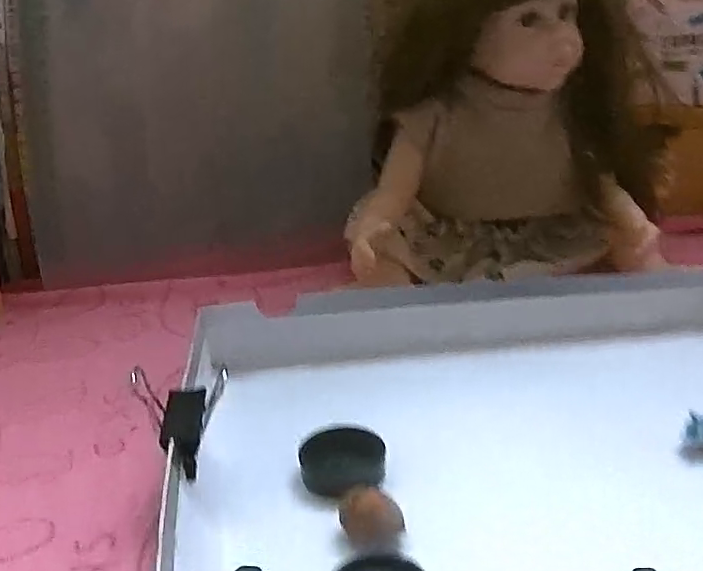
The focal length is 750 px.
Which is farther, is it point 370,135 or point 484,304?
point 370,135

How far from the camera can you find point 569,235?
1.440ft

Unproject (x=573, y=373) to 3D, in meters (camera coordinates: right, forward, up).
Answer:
(0.107, 0.349, -0.042)

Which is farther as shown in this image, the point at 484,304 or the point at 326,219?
the point at 326,219

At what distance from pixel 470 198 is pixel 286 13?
172mm

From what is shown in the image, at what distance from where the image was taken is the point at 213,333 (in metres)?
0.359

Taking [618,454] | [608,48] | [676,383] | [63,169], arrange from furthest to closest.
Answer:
[63,169], [608,48], [676,383], [618,454]

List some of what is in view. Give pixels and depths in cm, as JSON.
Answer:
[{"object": "doll", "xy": [506, 120], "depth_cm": 42.0}]

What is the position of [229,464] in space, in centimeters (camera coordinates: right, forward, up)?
(-5.1, 29.7, -7.1)

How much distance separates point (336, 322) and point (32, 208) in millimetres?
240

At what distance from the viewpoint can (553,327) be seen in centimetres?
37.5

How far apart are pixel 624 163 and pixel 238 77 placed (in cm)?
25.0

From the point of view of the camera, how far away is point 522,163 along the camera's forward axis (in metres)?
0.428

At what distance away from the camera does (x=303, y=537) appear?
257mm

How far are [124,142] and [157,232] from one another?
64 millimetres

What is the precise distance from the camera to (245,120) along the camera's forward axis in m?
0.481

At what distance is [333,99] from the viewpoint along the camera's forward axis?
0.482 m

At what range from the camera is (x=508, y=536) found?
254mm
